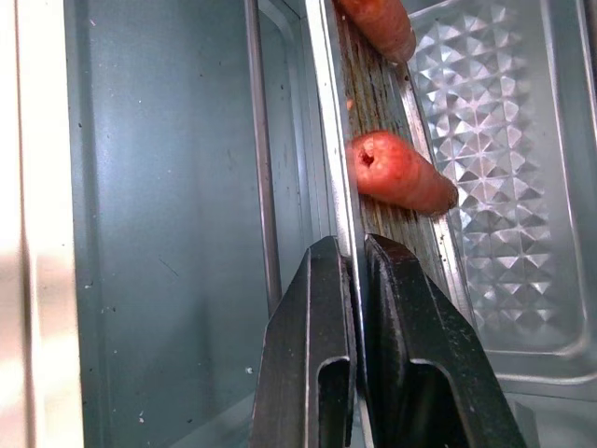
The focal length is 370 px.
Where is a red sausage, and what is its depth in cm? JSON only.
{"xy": [395, 175], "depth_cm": 10.4}
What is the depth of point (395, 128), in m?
0.163
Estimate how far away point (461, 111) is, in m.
0.230
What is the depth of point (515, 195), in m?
0.217
